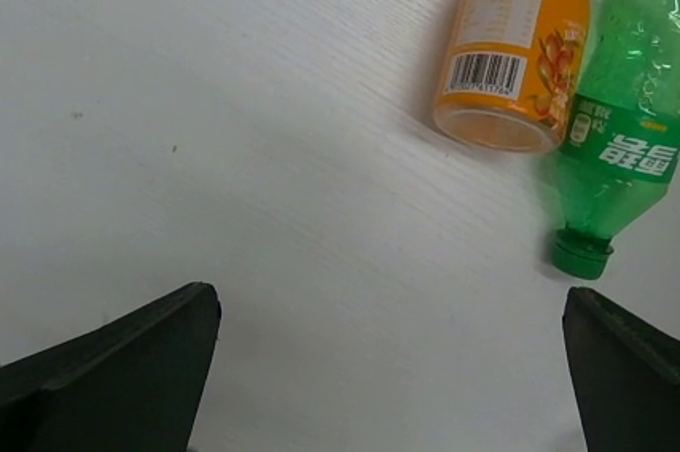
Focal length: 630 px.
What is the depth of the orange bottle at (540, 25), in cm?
28.8
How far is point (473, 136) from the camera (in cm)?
30.9
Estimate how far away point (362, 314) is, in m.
0.348
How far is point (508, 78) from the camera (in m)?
0.269
